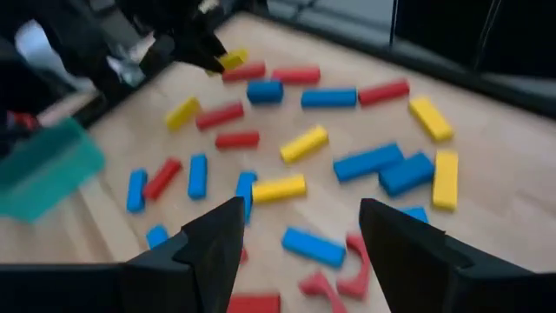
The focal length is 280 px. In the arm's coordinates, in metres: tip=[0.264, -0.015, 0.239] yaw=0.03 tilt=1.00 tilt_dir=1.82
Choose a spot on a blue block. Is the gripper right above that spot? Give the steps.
Blue block: pixel (301, 243)
Spot straight below the gripper: (361, 295)
Error right in the picture ~ -0.062 m
Error up in the picture ~ 0.063 m
Picture right, in the arm's axes = (cos(yaw), sin(yaw)) = (cos(0.03), sin(0.03)) = (1.000, 0.030)
Picture up, in the arm's axes = (-sin(yaw), cos(yaw)) = (-0.030, 1.000)
Move = error right * picture right + error up * picture up = -0.062 * (1.000, 0.030) + 0.063 * (-0.030, 1.000) = (-0.064, 0.061) m
Goal = tip + move = (0.264, -0.015) + (-0.064, 0.061) = (0.200, 0.046) m
Distance to move = sqrt((-0.064)**2 + 0.061**2) = 0.088 m
Lined up (within 0.02 m)? 0.088 >= 0.02, so no
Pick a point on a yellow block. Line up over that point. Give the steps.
Yellow block: pixel (309, 142)
Spot straight below the gripper: (361, 295)
Error right in the picture ~ -0.044 m
Error up in the picture ~ 0.215 m
Picture right, in the arm's axes = (cos(yaw), sin(yaw)) = (cos(0.03), sin(0.03)) = (1.000, 0.030)
Picture up, in the arm's axes = (-sin(yaw), cos(yaw)) = (-0.030, 1.000)
Move = error right * picture right + error up * picture up = -0.044 * (1.000, 0.030) + 0.215 * (-0.030, 1.000) = (-0.050, 0.214) m
Goal = tip + move = (0.264, -0.015) + (-0.050, 0.214) = (0.214, 0.199) m
Distance to move = sqrt((-0.050)**2 + 0.214**2) = 0.220 m
Lined up already (within 0.02 m)? 0.220 >= 0.02, so no
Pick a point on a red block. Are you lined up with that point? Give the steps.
Red block: pixel (155, 187)
Spot straight below the gripper: (361, 295)
Error right in the picture ~ -0.301 m
Error up in the picture ~ 0.174 m
Picture right, in the arm's axes = (cos(yaw), sin(yaw)) = (cos(0.03), sin(0.03)) = (1.000, 0.030)
Picture up, in the arm's axes = (-sin(yaw), cos(yaw)) = (-0.030, 1.000)
Move = error right * picture right + error up * picture up = -0.301 * (1.000, 0.030) + 0.174 * (-0.030, 1.000) = (-0.306, 0.165) m
Goal = tip + move = (0.264, -0.015) + (-0.306, 0.165) = (-0.042, 0.150) m
Distance to move = sqrt((-0.306)**2 + 0.165**2) = 0.348 m
Lined up (within 0.02 m)? 0.348 >= 0.02, so no
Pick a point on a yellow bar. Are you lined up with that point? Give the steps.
Yellow bar: pixel (271, 190)
Spot straight below the gripper: (361, 295)
Error right in the picture ~ -0.102 m
Error up in the picture ~ 0.140 m
Picture right, in the arm's axes = (cos(yaw), sin(yaw)) = (cos(0.03), sin(0.03)) = (1.000, 0.030)
Picture up, in the arm's axes = (-sin(yaw), cos(yaw)) = (-0.030, 1.000)
Move = error right * picture right + error up * picture up = -0.102 * (1.000, 0.030) + 0.140 * (-0.030, 1.000) = (-0.106, 0.137) m
Goal = tip + move = (0.264, -0.015) + (-0.106, 0.137) = (0.158, 0.122) m
Distance to move = sqrt((-0.106)**2 + 0.137**2) = 0.173 m
Lined up (within 0.02 m)? 0.173 >= 0.02, so no
